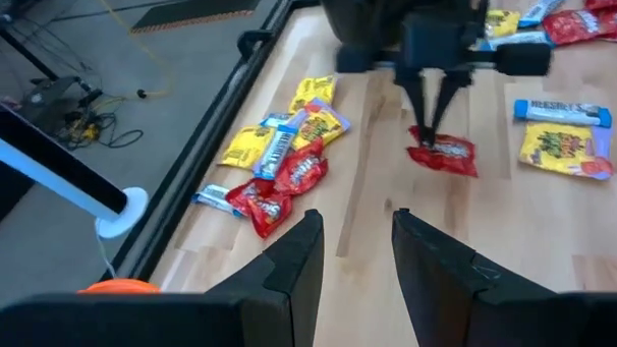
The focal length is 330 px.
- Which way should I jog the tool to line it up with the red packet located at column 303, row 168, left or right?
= left
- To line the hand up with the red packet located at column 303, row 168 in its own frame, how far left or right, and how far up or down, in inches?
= left 1.7 and down 3.6
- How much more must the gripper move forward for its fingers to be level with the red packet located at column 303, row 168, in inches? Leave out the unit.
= 11.8
